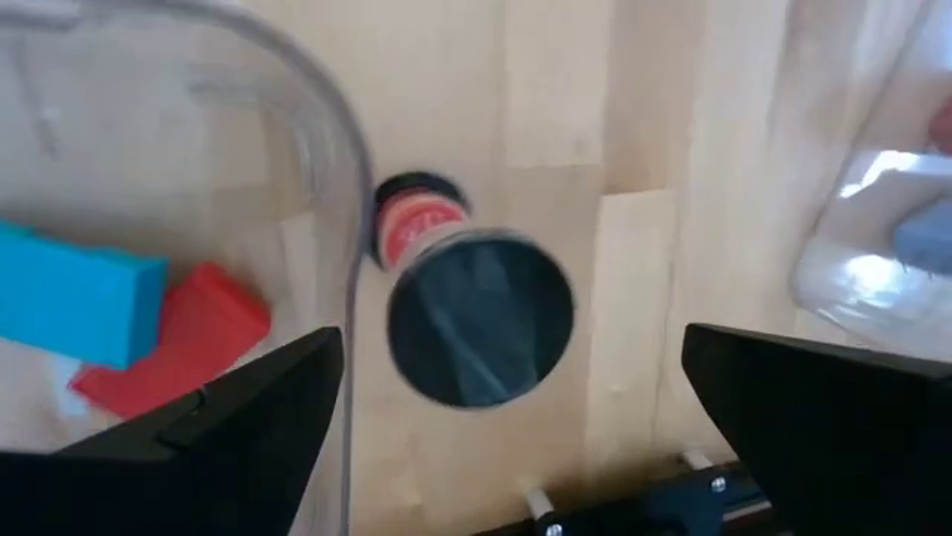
In the picture, do the jaws of the gripper sit to the left or to the right of the teal block seen at (75, 304)?
Answer:
Right.
In which horizontal direction in the image must the red block seen at (176, 346) be moved to line up with the gripper?
Answer:
Right.
